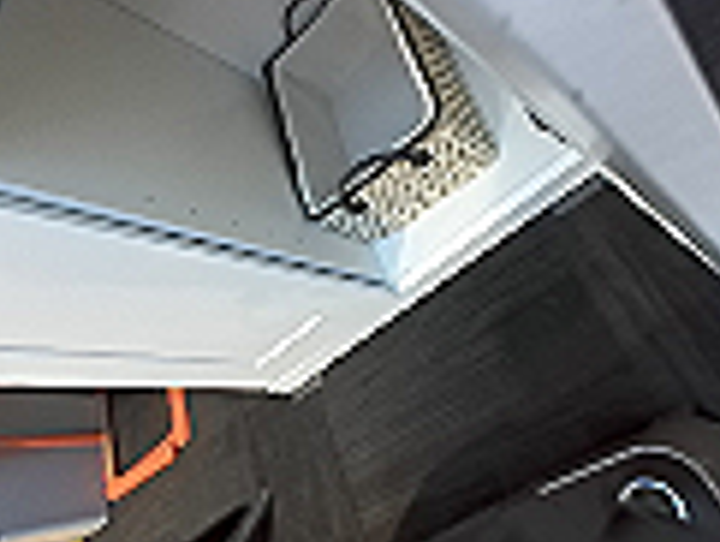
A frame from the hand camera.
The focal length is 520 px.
Q: How far from the white shelf at column 133, row 122 is the woven basket at column 377, row 116 (millimeters)? Use a full sentence.
A: A string stretched from the woven basket at column 377, row 116 to the white shelf at column 133, row 122 would measure 480 mm.
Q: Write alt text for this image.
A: A blurry, tilted view of a pale unit with a black-rimmed item on it, above a dark streaked floor.
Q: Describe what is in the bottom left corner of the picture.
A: It is a greyish object with bright orange edging, too blurry to identify for certain.
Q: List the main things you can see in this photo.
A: A white furniture-like unit, a grey black-edged item on a beige textured surface, a dark floor, an orange-edged object and a dark object with a shiny curved part are in view.
Q: Compute the norm of the vector from the spot at pixel column 240, row 217 to the spot at pixel column 711, row 44. Report lengths in millimeters. Use a full sentence.
A: The distance of the spot at pixel column 240, row 217 from the spot at pixel column 711, row 44 is about 746 mm.
Q: Is the woven basket at column 377, row 116 less than 400 mm away from where the picture was taken? True or false?
A: false
